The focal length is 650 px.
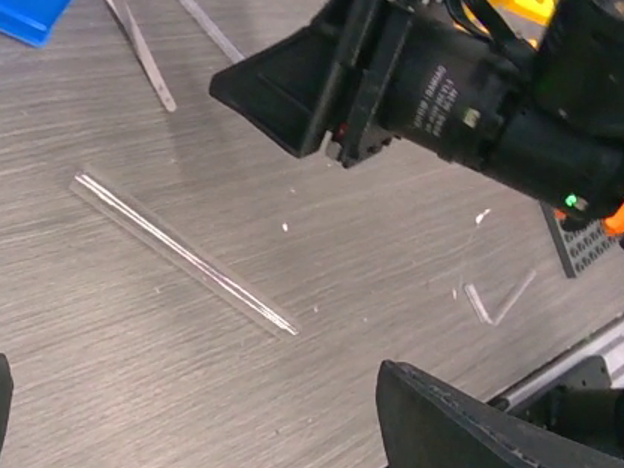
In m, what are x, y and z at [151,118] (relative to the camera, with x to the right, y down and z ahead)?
(-0.102, -0.073, 0.407)

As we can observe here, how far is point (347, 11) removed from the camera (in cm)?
31.9

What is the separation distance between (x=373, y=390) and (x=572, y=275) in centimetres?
30.9

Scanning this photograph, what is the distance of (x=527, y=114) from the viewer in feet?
0.996

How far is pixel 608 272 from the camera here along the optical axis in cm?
76.0

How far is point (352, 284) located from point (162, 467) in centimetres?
20.3

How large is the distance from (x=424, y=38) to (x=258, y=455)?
0.867ft

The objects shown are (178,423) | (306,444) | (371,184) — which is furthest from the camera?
(371,184)

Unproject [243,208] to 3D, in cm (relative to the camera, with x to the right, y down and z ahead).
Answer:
(-4.8, -1.7, 44.1)

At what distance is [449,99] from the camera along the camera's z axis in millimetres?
312

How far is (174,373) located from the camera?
0.380 m

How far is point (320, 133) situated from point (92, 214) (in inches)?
5.49

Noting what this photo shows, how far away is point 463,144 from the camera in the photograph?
318mm

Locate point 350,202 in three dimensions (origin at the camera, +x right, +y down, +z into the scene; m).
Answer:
(0.028, -0.023, 0.514)

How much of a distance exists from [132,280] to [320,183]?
17.7 cm

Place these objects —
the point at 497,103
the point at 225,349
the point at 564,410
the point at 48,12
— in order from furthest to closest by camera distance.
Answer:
the point at 564,410 → the point at 225,349 → the point at 48,12 → the point at 497,103

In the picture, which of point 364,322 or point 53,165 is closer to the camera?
point 53,165

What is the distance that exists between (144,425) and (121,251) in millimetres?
103

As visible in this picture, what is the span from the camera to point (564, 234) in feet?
2.279

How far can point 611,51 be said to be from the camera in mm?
249

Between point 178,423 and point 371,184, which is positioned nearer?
point 178,423

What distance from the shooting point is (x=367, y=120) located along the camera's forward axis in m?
0.322

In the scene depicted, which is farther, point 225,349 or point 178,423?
point 225,349
